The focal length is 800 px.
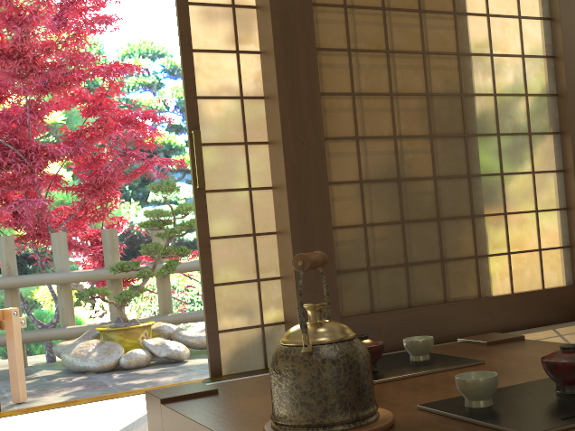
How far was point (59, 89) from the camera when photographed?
23.8 feet

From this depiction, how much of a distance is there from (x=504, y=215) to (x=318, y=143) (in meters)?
1.39

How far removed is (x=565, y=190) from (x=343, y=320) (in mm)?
1866

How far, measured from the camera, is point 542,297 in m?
4.99

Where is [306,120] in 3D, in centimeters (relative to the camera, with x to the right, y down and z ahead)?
(11, -51, 434)

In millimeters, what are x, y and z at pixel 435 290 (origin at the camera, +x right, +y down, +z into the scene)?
(881, 447, 4722)

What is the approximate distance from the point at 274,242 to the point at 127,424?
5.03ft

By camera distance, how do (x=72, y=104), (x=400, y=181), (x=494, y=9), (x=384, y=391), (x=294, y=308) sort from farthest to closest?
(x=72, y=104) > (x=494, y=9) > (x=400, y=181) > (x=294, y=308) > (x=384, y=391)

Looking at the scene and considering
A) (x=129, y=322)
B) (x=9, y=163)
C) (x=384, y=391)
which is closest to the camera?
(x=384, y=391)

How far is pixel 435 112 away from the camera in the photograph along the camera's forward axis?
4.81m

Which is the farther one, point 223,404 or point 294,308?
point 294,308

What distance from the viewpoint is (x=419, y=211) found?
15.5 ft

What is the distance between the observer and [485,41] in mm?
5000

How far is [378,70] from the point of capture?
466 centimetres

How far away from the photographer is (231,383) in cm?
186

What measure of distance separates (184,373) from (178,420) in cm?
361

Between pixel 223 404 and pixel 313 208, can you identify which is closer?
pixel 223 404

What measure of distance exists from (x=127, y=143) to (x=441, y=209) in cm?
323

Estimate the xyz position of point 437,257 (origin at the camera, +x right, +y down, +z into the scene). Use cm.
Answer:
(89, 25, 474)

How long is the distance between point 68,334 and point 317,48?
324 cm

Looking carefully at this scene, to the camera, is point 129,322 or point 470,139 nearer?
point 470,139

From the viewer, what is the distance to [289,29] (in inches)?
171

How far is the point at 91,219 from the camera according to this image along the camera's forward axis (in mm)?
7579
